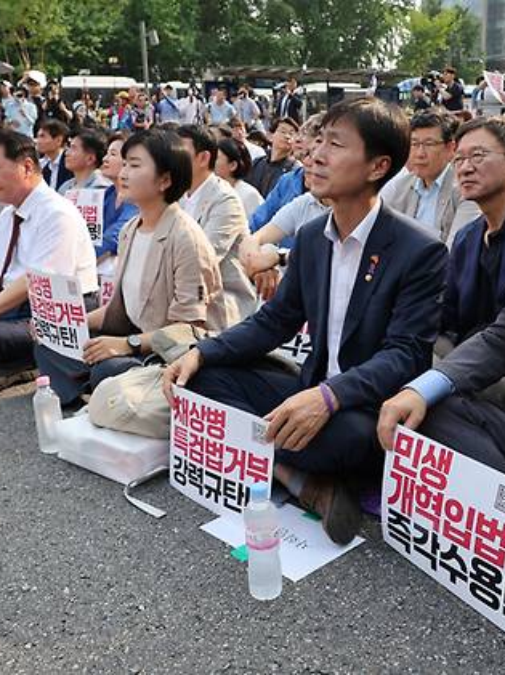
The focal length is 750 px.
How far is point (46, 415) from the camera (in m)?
3.477
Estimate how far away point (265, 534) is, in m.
2.277
